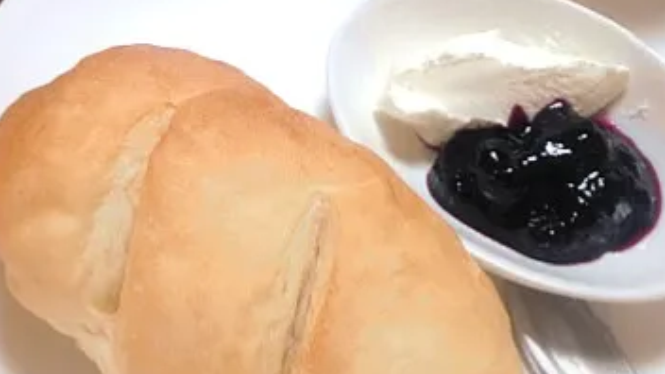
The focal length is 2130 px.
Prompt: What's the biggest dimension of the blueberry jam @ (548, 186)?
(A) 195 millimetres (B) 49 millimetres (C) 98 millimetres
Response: B

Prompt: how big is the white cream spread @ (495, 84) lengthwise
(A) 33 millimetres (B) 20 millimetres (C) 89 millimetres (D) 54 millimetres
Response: D

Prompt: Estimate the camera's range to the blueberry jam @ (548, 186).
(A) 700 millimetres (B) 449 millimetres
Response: B

